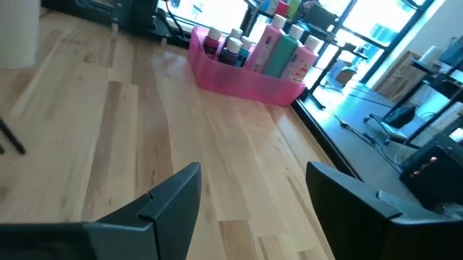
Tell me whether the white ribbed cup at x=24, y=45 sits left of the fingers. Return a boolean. true
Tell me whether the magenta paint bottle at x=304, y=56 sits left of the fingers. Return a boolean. false
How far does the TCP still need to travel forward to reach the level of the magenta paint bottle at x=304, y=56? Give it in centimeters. 42.0
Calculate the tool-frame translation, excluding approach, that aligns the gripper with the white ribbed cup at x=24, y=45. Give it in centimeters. left by 28.6 and up by 5.2
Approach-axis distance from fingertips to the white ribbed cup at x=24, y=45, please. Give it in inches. 8.9
